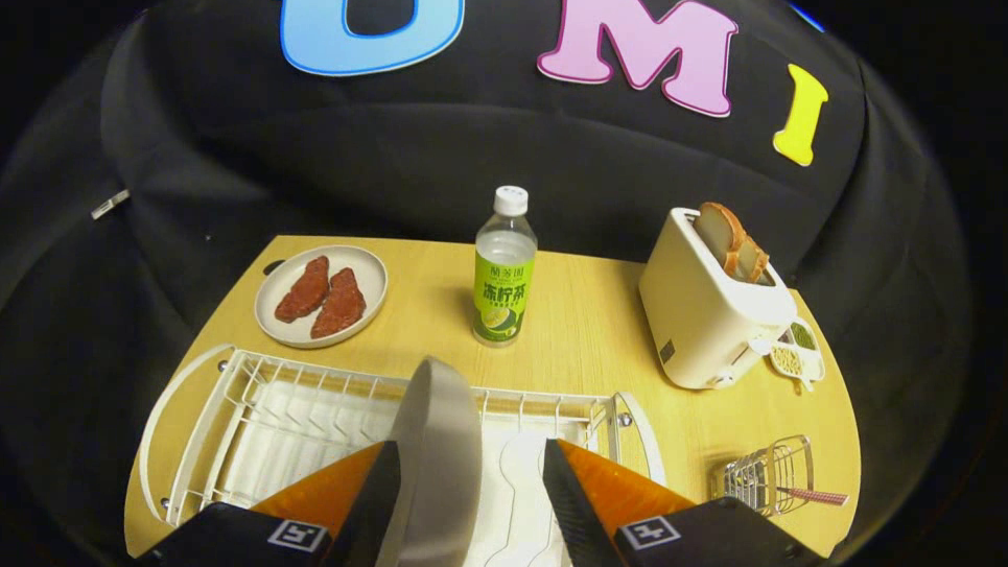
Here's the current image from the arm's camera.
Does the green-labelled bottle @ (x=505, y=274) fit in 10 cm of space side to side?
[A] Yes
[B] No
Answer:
[A]
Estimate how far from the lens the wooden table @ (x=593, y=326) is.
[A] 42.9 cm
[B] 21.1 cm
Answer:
[A]
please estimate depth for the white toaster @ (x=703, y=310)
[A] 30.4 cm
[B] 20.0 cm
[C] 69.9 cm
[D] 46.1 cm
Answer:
[A]
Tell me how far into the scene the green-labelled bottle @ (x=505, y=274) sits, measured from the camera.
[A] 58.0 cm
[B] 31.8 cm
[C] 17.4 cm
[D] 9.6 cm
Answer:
[B]
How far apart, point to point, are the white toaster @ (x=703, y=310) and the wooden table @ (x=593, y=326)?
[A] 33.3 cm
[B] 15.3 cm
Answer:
[B]
